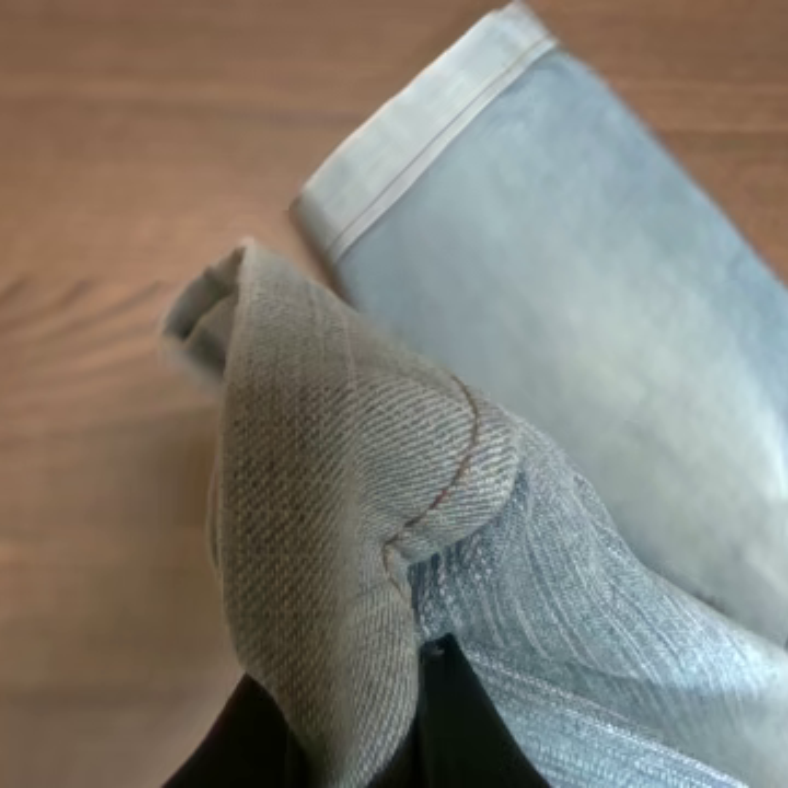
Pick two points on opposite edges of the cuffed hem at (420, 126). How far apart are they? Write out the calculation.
True size ~ 3.7 cm
Endpoints: (393, 99), (443, 150)
Apparent size = sqrt((443 - 393)**2 + (150 - 99)**2) = 71 px
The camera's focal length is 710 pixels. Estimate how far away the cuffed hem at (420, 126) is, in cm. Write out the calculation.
Distance = focal length * true size / apparent size = 710 * 3.7 / 71 = 37.0 cm
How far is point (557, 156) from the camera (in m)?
0.372
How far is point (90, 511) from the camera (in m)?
0.334
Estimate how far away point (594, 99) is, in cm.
37.5
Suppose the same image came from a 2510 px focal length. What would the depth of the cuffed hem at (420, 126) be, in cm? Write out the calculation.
Distance = focal length * true size / apparent size = 2510 * 3.7 / 71 = 130.8 cm
